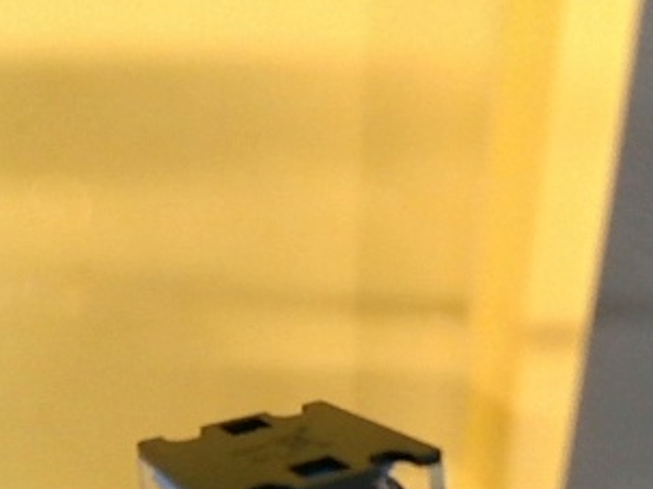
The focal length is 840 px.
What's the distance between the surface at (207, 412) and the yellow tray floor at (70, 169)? The segment joining the surface at (207, 412) and the yellow tray floor at (70, 169) has a length of 7.8 centimetres.
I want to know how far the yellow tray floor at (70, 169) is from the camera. The distance between the camera and the yellow tray floor at (70, 169) comes out to 21.1 centimetres.
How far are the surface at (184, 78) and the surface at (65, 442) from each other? The vector from the surface at (184, 78) to the surface at (65, 442) has a length of 11.6 centimetres.
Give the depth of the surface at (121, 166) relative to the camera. Along the camera's viewing axis, the surface at (121, 166) is 21.0 centimetres out.
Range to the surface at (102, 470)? Relative to the camera, the surface at (102, 470) sits at a depth of 24.8 centimetres.
